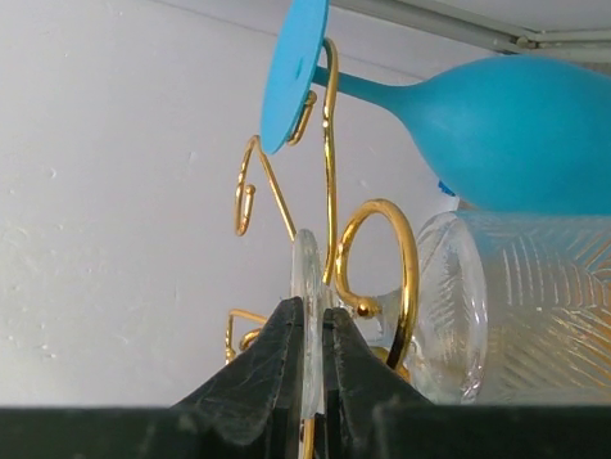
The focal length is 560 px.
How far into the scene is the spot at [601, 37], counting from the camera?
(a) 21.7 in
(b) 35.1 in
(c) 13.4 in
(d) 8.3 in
(a)
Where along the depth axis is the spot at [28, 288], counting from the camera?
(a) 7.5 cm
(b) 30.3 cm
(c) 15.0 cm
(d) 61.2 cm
(d)
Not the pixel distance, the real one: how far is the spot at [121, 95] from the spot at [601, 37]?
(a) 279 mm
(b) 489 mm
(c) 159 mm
(b)
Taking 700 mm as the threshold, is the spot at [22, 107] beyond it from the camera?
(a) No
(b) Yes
(a)
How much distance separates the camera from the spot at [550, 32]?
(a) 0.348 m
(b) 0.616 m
(b)
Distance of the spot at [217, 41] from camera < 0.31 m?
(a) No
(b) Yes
(a)
